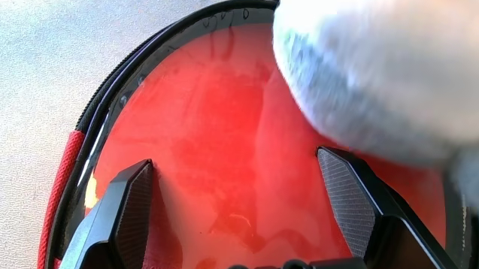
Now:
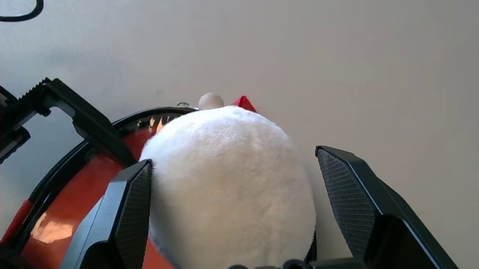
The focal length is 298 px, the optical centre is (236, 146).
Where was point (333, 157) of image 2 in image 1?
on the gripper
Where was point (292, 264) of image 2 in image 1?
on the gripper
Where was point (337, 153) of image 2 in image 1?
on the gripper
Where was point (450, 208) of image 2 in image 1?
out of view
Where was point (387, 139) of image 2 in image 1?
out of view
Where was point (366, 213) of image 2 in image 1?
on the gripper
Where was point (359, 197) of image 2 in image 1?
on the gripper
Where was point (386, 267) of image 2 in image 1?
on the gripper
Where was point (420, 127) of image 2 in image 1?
out of view
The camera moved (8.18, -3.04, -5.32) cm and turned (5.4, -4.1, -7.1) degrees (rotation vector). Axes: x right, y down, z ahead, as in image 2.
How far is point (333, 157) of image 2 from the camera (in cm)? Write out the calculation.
In image 1: it moves with the camera, so can't triangulate
Depth by eye ~ 11.7 cm
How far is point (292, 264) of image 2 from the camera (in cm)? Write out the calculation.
In image 1: it moves with the camera, so can't triangulate
Depth by eye ~ 6.6 cm
